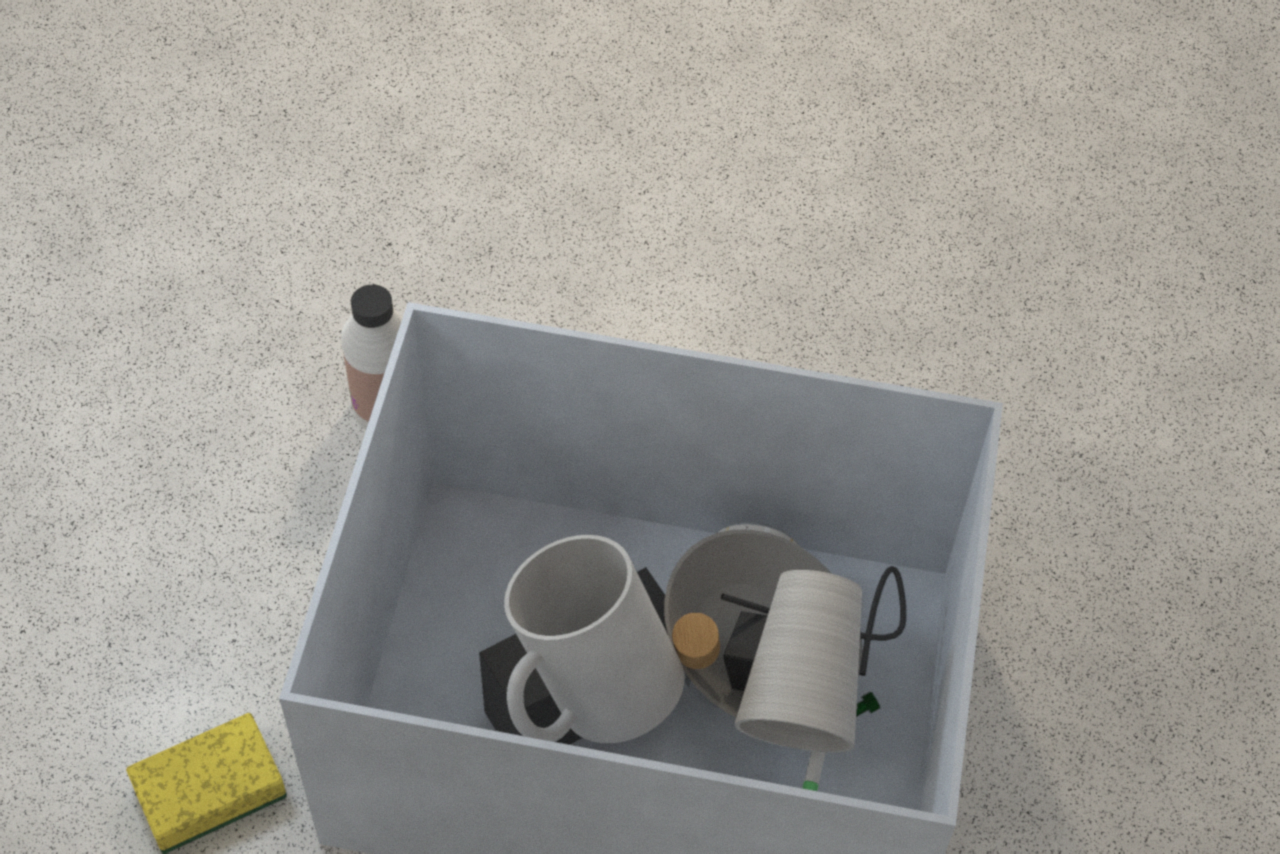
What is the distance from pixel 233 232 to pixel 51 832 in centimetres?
53.0

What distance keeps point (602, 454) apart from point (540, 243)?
280mm

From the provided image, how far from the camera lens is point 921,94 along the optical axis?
5.821ft

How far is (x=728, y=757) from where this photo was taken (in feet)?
4.637

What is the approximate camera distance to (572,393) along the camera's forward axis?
1.400 metres

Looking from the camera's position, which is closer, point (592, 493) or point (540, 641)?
point (540, 641)

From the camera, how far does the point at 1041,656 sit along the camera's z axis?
1.467m

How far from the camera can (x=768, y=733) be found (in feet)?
4.279

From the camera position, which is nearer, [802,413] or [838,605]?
[838,605]

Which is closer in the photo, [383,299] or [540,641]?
[540,641]

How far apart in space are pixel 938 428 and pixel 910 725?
22.5cm

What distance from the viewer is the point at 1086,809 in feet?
4.597

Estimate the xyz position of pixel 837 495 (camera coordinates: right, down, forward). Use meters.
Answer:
(0.141, 0.049, 1.441)

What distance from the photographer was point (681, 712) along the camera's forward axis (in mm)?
1432

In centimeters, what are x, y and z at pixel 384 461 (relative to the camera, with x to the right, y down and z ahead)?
(-17.0, 2.3, 134.6)

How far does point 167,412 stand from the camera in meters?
1.568

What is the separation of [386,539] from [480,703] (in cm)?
13.8
